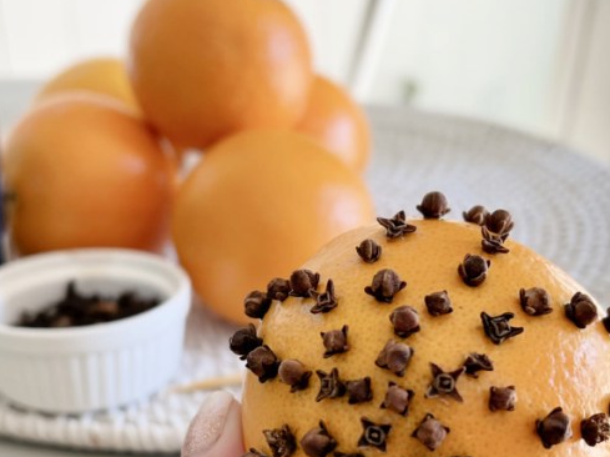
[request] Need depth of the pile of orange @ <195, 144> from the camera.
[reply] 56.0 centimeters.
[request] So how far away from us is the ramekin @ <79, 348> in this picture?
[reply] 46.5 centimeters.
